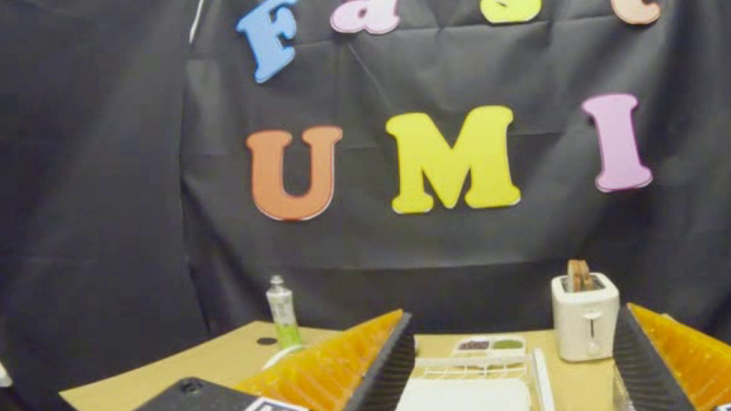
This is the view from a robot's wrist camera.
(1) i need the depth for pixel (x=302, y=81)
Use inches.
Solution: I'd say 47.4 inches.
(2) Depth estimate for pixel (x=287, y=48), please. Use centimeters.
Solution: 122.3 centimeters, roughly.
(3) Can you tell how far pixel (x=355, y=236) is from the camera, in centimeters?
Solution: Looks like 115.0 centimeters.
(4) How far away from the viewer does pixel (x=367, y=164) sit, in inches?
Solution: The depth is 44.9 inches.
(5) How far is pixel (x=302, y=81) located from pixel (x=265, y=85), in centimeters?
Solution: About 13.6 centimeters.
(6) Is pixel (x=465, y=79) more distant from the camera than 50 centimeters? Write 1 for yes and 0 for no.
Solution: 1
